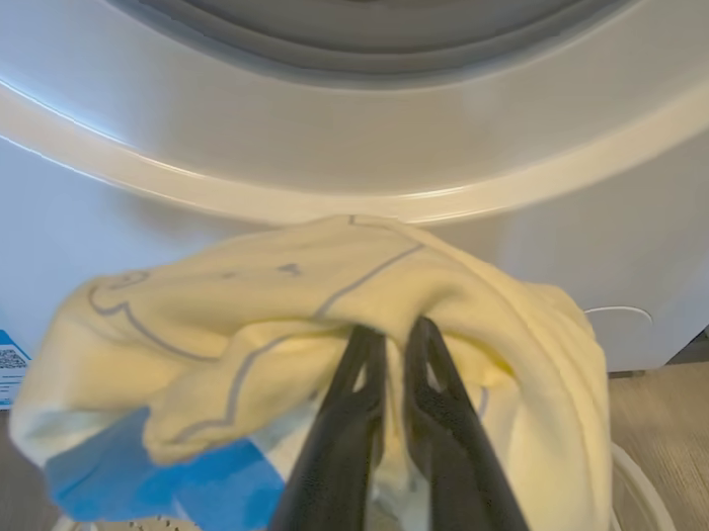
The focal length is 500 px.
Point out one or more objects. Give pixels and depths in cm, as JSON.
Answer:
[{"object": "clothes", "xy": [317, 312], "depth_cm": 9.7}, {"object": "washing machine", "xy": [398, 150], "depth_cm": 24.3}]

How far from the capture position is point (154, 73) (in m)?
0.206

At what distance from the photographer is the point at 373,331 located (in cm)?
9.6

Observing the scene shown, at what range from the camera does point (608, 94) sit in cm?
22.2

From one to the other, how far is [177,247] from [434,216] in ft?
0.438

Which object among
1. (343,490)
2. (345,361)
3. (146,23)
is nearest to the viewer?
(343,490)

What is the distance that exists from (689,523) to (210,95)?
466mm

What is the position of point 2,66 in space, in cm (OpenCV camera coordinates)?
(-13.7, -7.8, 19.8)

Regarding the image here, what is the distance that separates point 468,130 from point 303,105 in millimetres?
80

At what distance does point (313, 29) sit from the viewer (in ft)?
0.644

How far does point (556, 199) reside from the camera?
252mm

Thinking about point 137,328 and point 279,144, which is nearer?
point 137,328

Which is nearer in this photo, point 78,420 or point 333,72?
point 78,420

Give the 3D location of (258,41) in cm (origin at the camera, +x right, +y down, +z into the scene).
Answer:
(-3.8, -8.9, 20.0)

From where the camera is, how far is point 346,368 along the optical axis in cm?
8.8

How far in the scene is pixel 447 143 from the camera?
0.793 ft

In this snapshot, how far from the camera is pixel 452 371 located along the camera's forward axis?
0.083m
